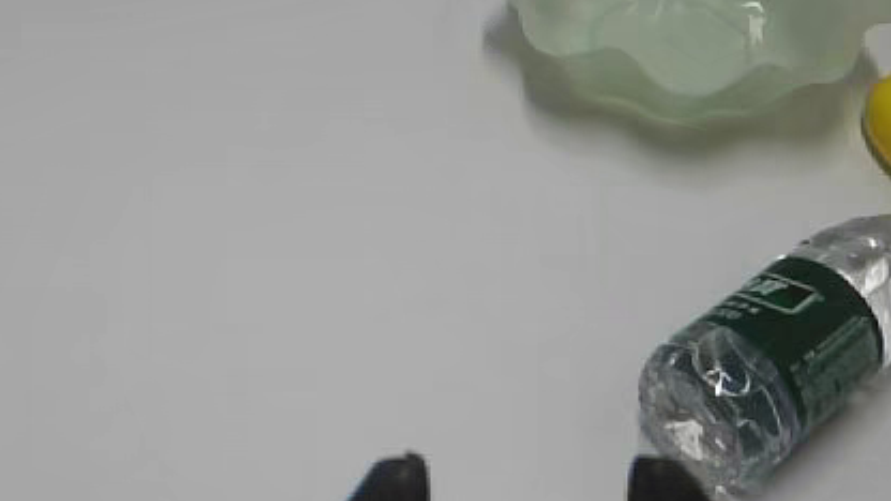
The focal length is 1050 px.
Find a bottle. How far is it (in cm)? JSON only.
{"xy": [799, 339], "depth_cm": 37.8}
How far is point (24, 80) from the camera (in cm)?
54.9
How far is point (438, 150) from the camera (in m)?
0.524
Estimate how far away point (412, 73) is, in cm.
56.5
